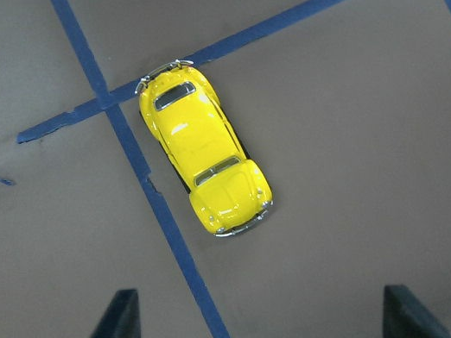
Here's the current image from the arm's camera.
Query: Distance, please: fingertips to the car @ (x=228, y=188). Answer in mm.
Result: 87 mm
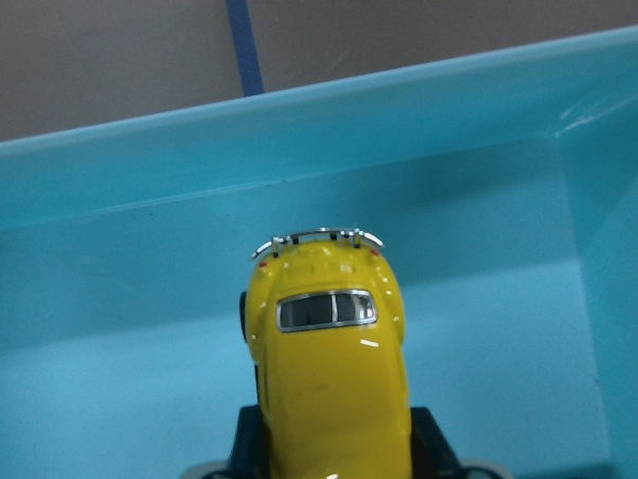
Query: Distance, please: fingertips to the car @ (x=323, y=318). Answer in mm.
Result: 49 mm
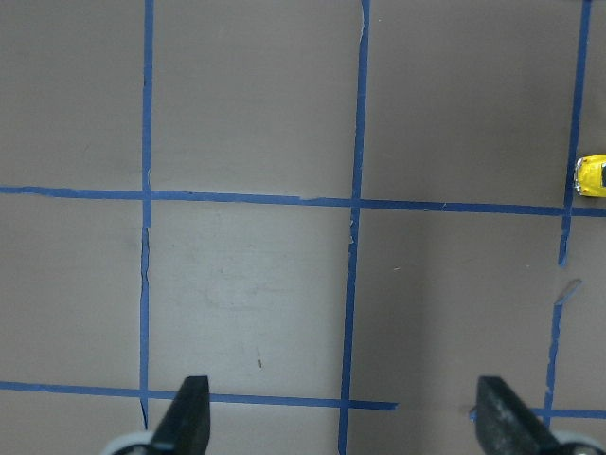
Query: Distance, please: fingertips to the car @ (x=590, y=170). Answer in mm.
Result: 446 mm
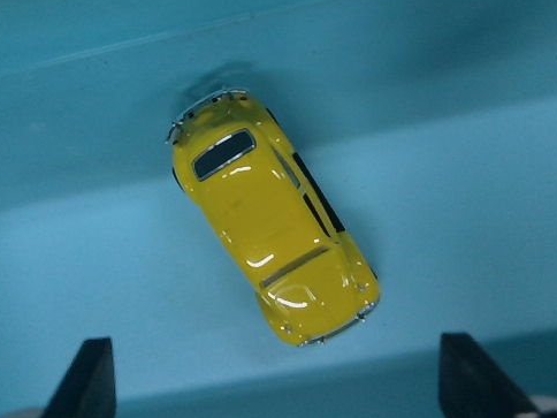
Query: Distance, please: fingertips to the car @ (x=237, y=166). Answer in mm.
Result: 68 mm
